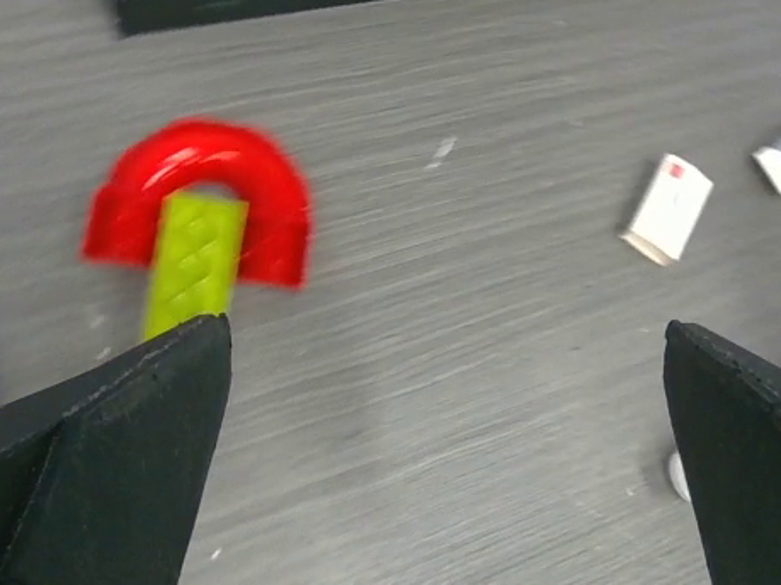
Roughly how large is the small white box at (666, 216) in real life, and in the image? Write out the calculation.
True size ≈ 5.8 cm
Endpoints: (646, 254), (692, 167)
Apparent size = √((692 - 646)² + (254 - 167)²) = 98 px
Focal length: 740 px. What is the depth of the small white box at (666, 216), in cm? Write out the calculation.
Depth = focal length · true size / apparent size = 740 · 5.8 / 98 = 43.8 cm
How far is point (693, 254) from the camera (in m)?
0.422
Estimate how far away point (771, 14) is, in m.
0.478
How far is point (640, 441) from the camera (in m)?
0.388
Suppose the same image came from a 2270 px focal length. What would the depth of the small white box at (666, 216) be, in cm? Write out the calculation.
Depth = focal length · true size / apparent size = 2270 · 5.8 / 98 = 134.3 cm
